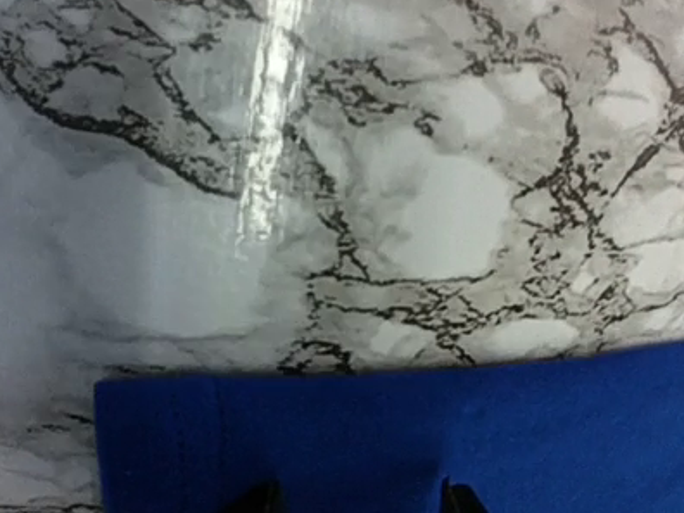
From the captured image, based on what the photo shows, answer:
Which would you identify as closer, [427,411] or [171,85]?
[171,85]

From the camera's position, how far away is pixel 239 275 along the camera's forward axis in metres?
0.085

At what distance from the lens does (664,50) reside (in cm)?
9.7

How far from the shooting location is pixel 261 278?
0.282 ft

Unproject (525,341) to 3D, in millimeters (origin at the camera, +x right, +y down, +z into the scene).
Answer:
(35, 16, 106)

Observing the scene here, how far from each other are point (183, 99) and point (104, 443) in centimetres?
5.5

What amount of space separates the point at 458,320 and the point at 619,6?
0.211ft

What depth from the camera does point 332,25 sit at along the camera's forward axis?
3.05 inches

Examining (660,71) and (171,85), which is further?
(660,71)

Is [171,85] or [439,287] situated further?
[439,287]

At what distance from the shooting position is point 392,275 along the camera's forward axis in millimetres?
93

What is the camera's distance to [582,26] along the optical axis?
0.294ft

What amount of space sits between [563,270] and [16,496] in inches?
4.20

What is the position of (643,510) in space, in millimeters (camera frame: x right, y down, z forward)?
(81, 71, 134)

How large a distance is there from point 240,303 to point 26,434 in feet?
0.139

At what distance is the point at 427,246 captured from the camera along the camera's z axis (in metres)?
0.093

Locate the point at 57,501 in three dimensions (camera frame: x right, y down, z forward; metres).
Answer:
(-0.049, 0.043, 0.087)

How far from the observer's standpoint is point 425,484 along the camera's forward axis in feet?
0.347

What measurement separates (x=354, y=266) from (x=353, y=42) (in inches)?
1.33

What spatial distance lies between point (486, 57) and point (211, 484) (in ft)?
0.274

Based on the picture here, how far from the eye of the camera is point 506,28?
0.086 meters
